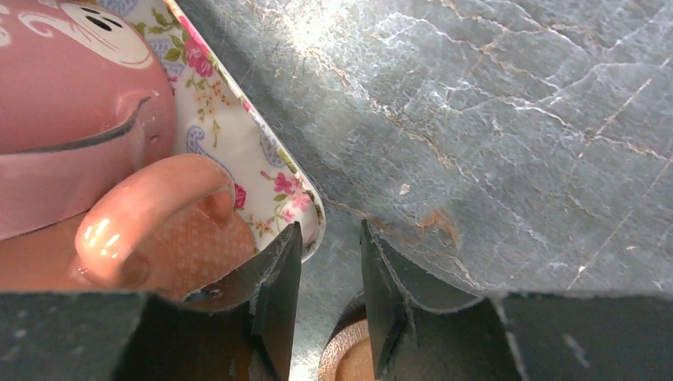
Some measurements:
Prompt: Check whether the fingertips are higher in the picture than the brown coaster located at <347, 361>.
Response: Yes

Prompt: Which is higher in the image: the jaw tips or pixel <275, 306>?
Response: The jaw tips

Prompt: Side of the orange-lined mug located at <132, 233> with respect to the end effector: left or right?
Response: Left

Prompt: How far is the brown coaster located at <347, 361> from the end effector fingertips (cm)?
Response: About 7.3 centimetres

